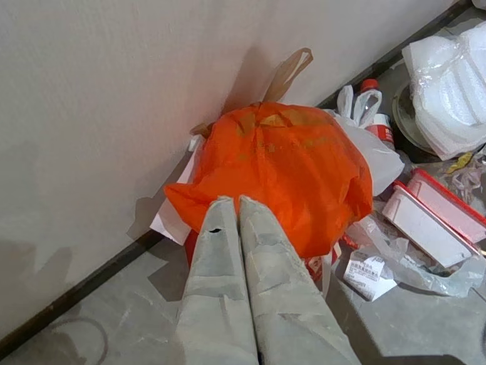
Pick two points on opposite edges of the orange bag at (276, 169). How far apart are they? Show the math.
True span ≈ 19.8 cm
Edge pixels: (227, 113), (338, 239)
Apparent span = √((338 − 227)² + (239 − 113)²) = 168 px
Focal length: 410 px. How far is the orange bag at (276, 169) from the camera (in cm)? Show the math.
Distance from the camera = focal length × true span ÷ apparent span = 410 × 19.8 ÷ 168 = 48.3 cm
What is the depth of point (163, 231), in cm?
52.8
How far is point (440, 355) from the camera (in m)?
0.678
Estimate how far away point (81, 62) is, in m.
0.321
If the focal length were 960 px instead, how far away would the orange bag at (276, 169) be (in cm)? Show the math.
Distance from the camera = focal length × true span ÷ apparent span = 960 × 19.8 ÷ 168 = 113.1 cm
